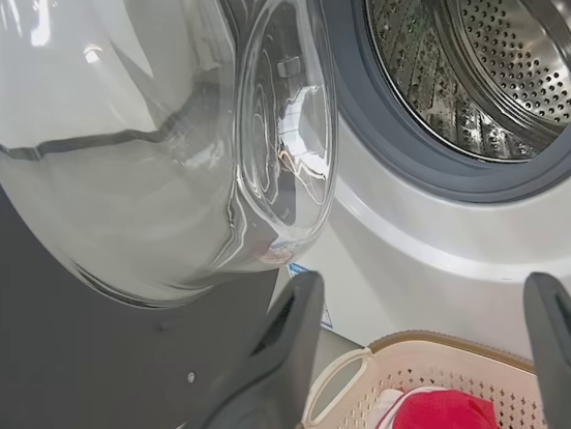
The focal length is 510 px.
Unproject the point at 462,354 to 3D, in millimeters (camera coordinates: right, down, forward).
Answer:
(192, 155, 539)

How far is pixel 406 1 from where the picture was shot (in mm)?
703

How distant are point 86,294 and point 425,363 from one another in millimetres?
405

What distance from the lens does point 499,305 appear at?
1.619 ft

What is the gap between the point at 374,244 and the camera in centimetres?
60.5

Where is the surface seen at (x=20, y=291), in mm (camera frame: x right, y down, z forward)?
(-116, 34, 258)

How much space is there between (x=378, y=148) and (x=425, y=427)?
0.284 metres

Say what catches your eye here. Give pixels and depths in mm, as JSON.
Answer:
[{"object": "drum", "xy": [511, 19], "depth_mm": 708}]

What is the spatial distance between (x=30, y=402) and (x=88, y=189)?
10.2 centimetres

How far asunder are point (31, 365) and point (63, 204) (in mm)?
75

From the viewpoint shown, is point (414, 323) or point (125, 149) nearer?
point (125, 149)

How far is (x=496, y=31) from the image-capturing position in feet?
2.398

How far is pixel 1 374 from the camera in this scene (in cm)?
25.5

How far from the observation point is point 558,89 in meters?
0.695

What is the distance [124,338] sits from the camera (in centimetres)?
31.2

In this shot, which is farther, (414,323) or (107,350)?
(414,323)

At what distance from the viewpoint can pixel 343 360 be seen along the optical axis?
1.755 ft
